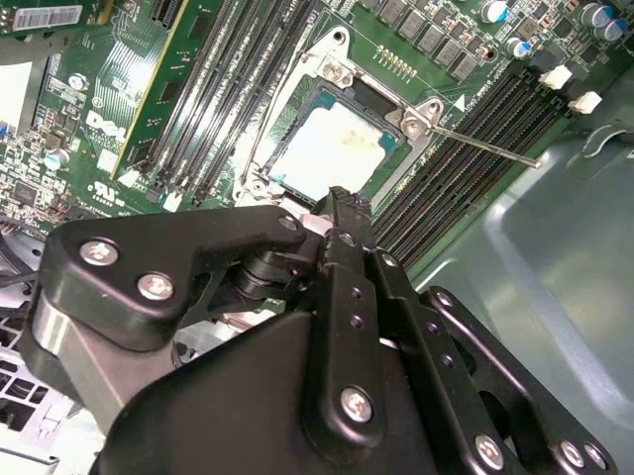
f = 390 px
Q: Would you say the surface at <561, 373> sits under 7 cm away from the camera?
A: no
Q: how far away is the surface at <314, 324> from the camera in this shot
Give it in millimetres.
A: The camera is 84 mm from the surface at <314, 324>.
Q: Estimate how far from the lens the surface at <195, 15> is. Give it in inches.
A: That's 5.9 in.
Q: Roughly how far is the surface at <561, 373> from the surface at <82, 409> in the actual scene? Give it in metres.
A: Roughly 0.214 m.
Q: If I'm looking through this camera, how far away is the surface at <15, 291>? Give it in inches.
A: Its depth is about 10.6 in.
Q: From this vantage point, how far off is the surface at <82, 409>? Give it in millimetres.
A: The camera is 192 mm from the surface at <82, 409>.
